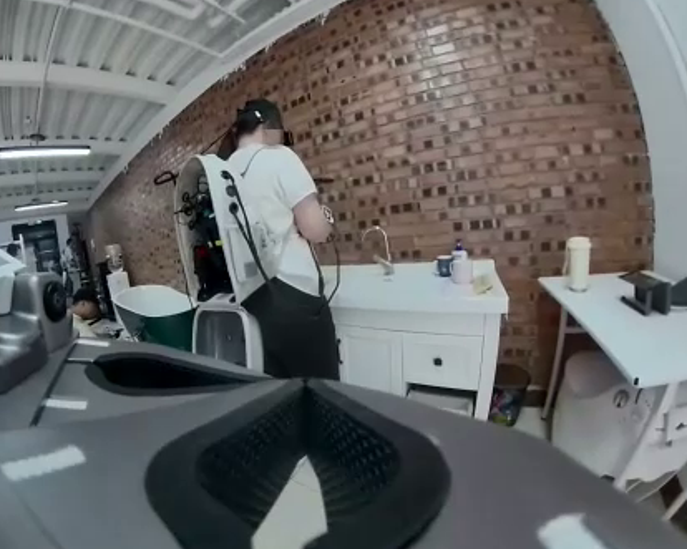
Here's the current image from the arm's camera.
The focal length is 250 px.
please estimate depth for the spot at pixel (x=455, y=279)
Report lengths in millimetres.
1051 millimetres
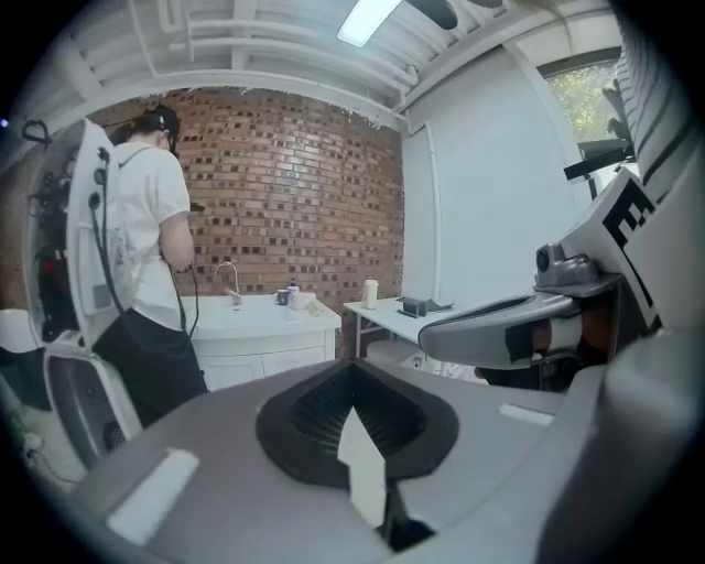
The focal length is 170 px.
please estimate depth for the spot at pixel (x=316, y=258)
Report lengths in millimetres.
1172 millimetres
